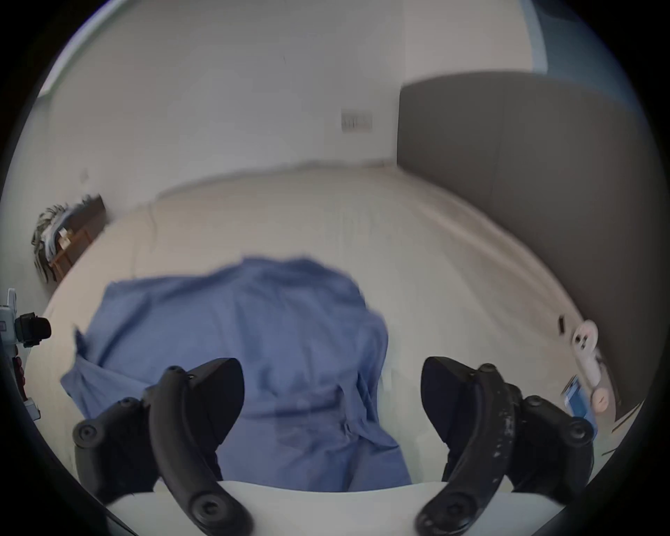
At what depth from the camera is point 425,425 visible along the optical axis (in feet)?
0.506

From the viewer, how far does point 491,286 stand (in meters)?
0.294

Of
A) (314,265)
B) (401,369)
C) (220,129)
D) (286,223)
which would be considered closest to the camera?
(401,369)

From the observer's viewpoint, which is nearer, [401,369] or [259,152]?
[401,369]

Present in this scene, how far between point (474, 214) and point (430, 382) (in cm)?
63.8

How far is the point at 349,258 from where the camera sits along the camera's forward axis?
363mm

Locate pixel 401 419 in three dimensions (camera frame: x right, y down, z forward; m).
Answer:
(0.071, 0.162, 0.165)

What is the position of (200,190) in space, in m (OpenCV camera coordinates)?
(-0.668, -0.387, 0.787)

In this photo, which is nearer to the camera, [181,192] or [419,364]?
[419,364]

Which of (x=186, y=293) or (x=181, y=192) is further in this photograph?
(x=181, y=192)

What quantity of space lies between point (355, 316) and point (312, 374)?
9.2cm

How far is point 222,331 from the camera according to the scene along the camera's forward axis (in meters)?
0.244

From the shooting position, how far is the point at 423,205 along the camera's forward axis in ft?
1.796

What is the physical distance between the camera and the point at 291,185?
70.1 cm

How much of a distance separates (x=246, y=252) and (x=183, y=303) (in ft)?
0.541

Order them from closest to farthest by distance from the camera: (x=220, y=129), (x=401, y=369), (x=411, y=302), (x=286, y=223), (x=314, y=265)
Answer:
(x=401, y=369) < (x=411, y=302) < (x=314, y=265) < (x=286, y=223) < (x=220, y=129)

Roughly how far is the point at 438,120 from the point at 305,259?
2.547 feet

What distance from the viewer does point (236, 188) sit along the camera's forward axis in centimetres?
73.1

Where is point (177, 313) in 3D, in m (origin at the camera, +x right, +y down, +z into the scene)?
(-0.267, 0.076, 0.259)

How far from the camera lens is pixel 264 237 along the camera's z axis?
1.388 feet

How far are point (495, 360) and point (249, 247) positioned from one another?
1.581 feet

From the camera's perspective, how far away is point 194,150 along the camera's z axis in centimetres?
82.5

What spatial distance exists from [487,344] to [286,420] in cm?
27.6
